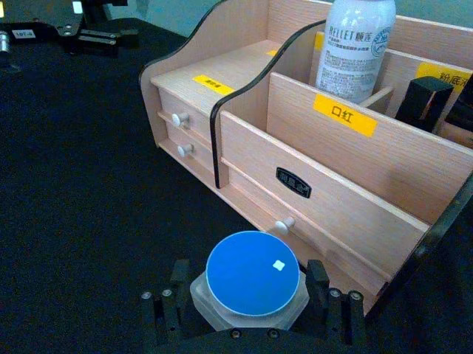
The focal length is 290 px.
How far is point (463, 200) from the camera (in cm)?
14.4
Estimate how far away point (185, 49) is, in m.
0.305
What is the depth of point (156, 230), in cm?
25.8
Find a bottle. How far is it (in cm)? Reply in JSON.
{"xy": [358, 27], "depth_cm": 18.6}
